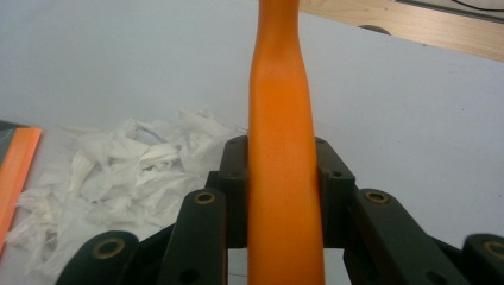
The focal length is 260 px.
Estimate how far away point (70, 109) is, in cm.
23.8
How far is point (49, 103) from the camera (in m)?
0.24
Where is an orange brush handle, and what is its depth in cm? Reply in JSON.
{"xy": [285, 246], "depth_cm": 7.3}
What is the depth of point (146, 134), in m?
0.22
